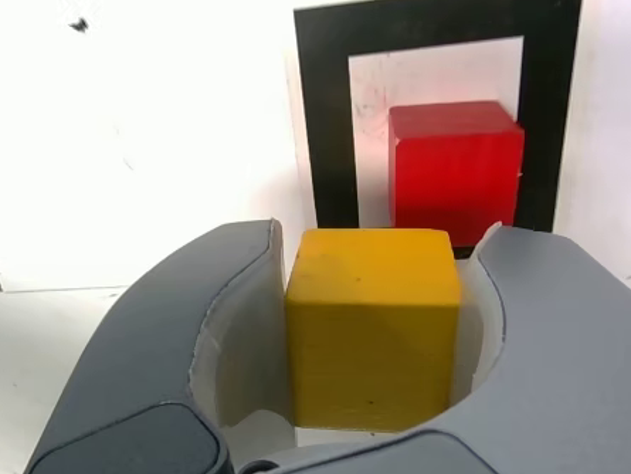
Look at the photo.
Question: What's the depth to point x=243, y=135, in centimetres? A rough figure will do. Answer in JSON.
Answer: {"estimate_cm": 22}

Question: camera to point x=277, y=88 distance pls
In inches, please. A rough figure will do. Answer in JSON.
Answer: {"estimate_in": 8}

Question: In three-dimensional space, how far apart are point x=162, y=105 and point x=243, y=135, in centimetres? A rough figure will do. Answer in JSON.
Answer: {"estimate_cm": 3}

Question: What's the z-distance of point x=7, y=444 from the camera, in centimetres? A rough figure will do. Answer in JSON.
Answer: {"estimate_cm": 32}

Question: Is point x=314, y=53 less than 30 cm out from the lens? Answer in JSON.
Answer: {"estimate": true}

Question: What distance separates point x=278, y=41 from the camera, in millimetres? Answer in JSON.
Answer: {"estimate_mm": 207}

